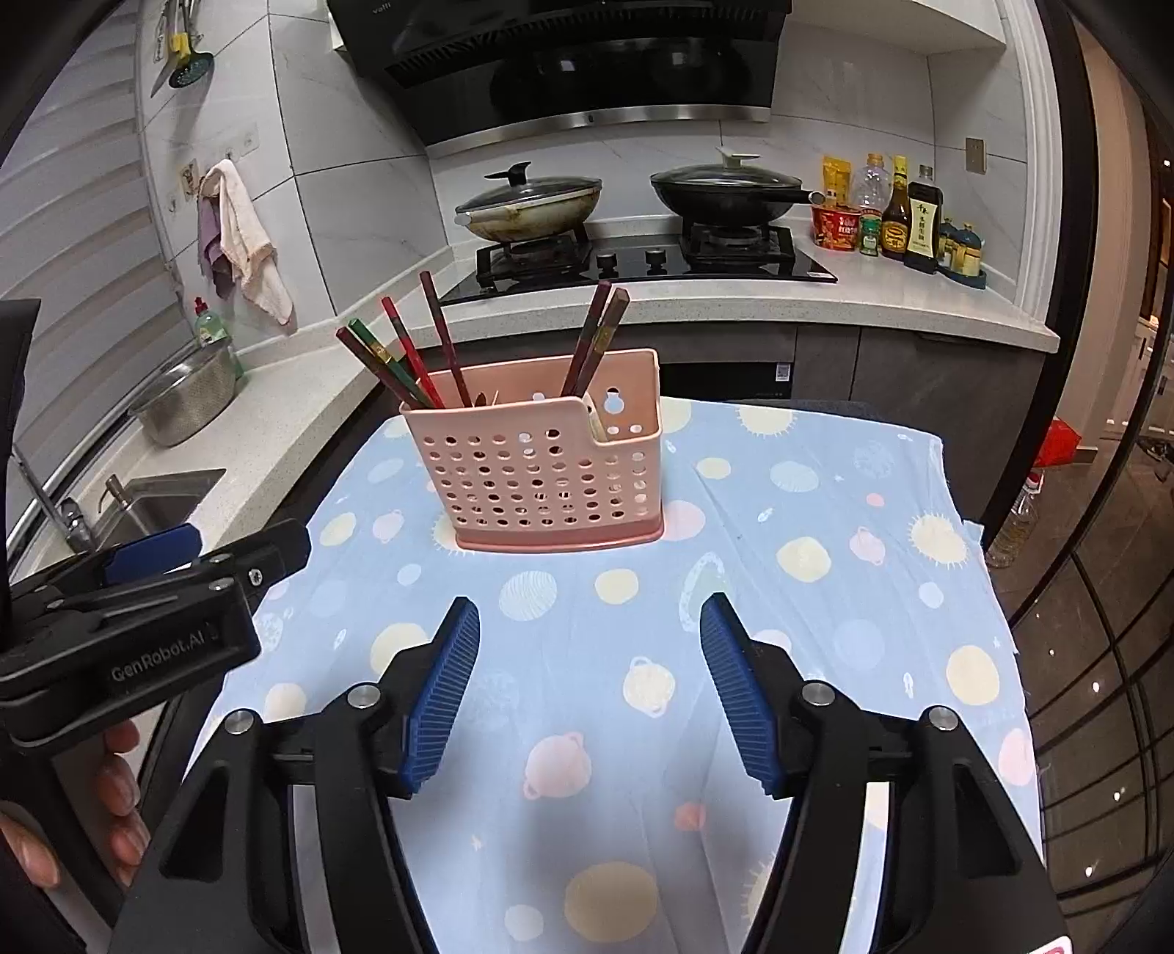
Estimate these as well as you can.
What's the camera's distance to the cloth at (593, 806)?

22.4 centimeters

Check whether the width of the pink utensil caddy at (523, 478) is under 30 centimeters. Answer yes or no.

yes

What's the depth to the red chopstick at (389, 306)?

31.8 centimeters

